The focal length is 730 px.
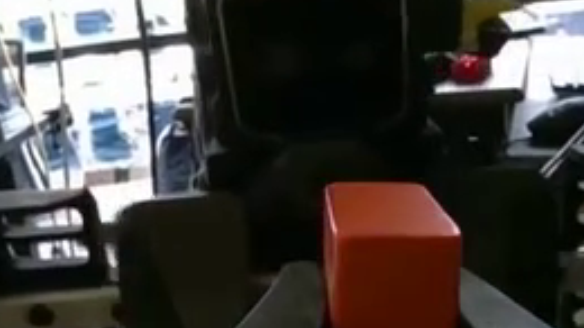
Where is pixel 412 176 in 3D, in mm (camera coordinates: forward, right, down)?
(175, 29, 3)

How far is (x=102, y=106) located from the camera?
3.217 metres

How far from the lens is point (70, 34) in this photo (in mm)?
3139

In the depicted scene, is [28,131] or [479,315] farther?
[28,131]

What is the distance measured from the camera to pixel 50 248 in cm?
17.6

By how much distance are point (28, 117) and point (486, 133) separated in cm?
174.2

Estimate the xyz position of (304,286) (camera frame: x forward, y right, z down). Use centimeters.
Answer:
(9.5, 0.2, 1.6)

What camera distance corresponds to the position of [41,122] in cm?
226.9

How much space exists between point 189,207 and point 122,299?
0.079ft

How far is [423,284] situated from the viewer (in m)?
0.081

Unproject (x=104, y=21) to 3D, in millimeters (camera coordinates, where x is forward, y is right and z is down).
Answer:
(3130, -808, -612)

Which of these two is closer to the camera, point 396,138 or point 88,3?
point 396,138

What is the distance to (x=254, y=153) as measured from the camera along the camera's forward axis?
0.573 ft

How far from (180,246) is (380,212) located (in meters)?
0.068

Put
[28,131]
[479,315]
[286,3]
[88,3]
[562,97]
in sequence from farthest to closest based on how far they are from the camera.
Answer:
1. [88,3]
2. [28,131]
3. [562,97]
4. [286,3]
5. [479,315]

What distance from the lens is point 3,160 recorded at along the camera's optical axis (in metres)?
2.149

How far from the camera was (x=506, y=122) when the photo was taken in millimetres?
910

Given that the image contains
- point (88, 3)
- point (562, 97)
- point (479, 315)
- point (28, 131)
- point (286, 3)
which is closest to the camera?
point (479, 315)

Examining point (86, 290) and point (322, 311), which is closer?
point (322, 311)

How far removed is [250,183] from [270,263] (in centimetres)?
2.0

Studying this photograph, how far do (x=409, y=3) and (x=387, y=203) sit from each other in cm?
8.1

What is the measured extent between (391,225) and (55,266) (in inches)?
4.55

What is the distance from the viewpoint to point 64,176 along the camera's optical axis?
3040mm
